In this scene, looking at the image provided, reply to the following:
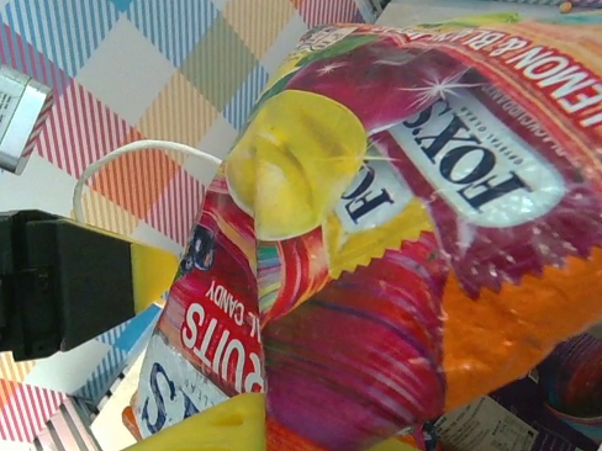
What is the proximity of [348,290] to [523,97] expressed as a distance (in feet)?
0.126

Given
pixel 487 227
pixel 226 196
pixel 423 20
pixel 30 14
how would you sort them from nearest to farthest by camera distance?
pixel 487 227 → pixel 226 196 → pixel 30 14 → pixel 423 20

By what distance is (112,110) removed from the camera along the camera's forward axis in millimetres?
537

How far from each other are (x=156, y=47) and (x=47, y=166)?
0.182 metres

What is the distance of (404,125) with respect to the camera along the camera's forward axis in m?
0.076

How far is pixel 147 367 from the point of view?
0.133m

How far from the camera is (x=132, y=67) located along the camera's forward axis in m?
0.534

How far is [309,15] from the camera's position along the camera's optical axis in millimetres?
677

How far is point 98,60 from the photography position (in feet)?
1.658

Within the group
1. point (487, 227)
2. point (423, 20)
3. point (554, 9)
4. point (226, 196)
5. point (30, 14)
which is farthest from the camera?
point (423, 20)

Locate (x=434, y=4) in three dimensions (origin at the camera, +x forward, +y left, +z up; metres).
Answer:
(0.653, -0.174, 0.289)

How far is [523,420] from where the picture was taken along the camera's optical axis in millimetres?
300

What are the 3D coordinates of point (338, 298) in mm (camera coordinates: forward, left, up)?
(64, -5, -10)

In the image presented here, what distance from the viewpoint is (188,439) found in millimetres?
70

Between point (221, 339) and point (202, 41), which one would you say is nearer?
point (221, 339)

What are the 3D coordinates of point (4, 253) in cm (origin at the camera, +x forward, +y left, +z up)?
(18.7, 12.1, -1.1)

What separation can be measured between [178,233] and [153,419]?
557mm

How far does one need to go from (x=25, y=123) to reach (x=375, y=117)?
18.4cm

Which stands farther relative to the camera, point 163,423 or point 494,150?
point 163,423

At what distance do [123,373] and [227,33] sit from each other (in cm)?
46.4

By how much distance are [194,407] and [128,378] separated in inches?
21.85

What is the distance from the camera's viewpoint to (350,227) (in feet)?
0.227

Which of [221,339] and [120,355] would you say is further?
[120,355]
